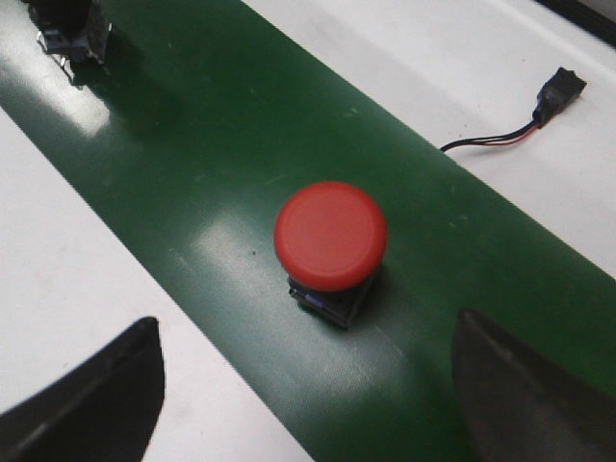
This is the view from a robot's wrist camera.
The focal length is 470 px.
Prompt: For my lab report, what is the width of the red button at (330, 230)? Roughly is fine.
Response: The width across the red button at (330, 230) works out to 4 cm.

